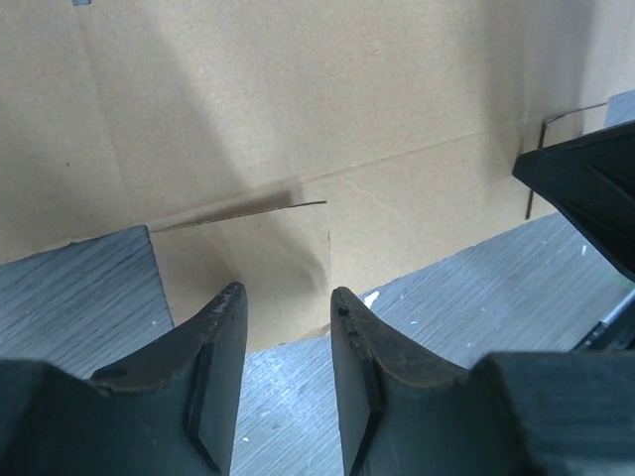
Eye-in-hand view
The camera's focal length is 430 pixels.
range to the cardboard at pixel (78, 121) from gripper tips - 3in.
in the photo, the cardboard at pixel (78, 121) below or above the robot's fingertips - Above.
